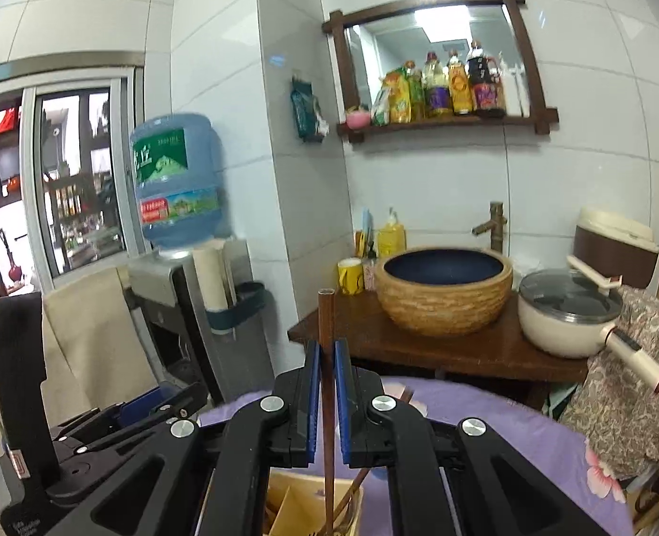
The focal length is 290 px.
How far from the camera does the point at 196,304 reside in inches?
28.20

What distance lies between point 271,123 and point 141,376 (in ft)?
3.120

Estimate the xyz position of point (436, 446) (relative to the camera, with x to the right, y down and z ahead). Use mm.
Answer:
(28, 47, 63)

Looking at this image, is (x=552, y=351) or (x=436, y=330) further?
(x=436, y=330)

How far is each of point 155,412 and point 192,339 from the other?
26.13 inches

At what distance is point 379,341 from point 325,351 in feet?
1.992

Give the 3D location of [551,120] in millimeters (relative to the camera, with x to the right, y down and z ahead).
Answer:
(671, -450, 606)

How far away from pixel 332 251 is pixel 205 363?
1.822 ft

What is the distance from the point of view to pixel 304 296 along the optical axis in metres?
0.881

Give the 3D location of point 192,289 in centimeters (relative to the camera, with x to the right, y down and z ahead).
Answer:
(-35.9, 5.5, 70.4)

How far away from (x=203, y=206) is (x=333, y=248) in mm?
460

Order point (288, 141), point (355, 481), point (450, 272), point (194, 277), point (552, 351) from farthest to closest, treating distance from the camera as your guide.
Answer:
point (450, 272), point (288, 141), point (194, 277), point (552, 351), point (355, 481)

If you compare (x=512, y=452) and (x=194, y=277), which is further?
(x=194, y=277)

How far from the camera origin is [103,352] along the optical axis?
0.723 meters

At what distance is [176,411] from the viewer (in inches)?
5.43

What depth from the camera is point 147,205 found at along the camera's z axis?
0.685 metres

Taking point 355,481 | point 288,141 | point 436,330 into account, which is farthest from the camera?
point 288,141

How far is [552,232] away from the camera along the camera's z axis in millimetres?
749

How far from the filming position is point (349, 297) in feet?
3.182

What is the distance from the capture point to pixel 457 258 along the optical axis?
849 millimetres

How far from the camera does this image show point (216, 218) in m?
0.821

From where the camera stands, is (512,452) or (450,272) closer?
(512,452)

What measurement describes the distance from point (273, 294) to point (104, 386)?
0.698m
